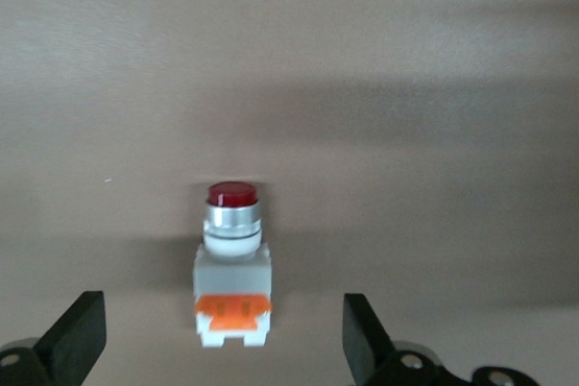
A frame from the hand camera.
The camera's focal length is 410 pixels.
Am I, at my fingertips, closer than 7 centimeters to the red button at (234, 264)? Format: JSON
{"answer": true}
